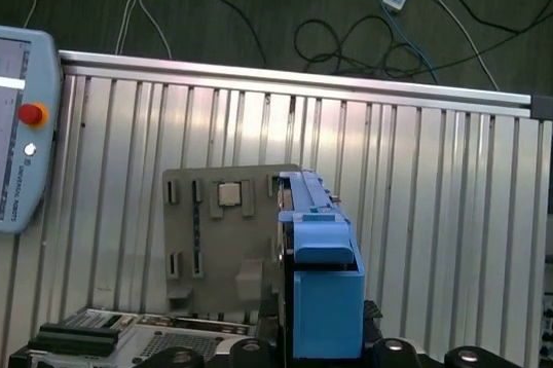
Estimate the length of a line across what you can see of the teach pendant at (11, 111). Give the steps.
True size ~ 29.7 cm
Edge pixels: (11, 28), (11, 232)
Apparent size = 232 - 28 = 204 px
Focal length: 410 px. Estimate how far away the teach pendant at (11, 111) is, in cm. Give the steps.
Depth = focal length * true size / apparent size = 410 * 29.7 / 204 = 59.7 cm
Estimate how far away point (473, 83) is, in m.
1.52
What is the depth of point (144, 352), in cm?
47.8
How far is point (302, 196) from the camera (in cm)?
16.6
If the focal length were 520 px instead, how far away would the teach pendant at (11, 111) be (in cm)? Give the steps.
Depth = focal length * true size / apparent size = 520 * 29.7 / 204 = 75.7 cm
